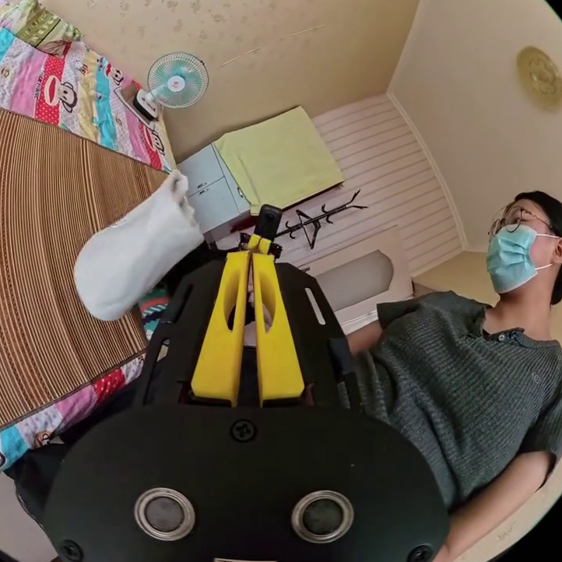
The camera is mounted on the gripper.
Query: distance camera the yellow cloth
If something is missing from the image, reply "none".
Result: approximately 1.9 metres
Query: does the spot at pixel (x=388, y=191) sit closer to the lens than the small fan does
Reply YES or NO. If something is missing from the image, reply "none".
Result: NO
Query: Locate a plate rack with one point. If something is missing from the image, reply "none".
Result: none
Query: I'd like to know the distance between the spot at pixel (x=212, y=152) and the coat rack located at (x=320, y=217). If something is missing from the image, reply "none".
Result: approximately 1.3 metres
Query: How far away does the spot at pixel (x=430, y=196) sit from the point where this was shot?
Result: approximately 2.2 metres
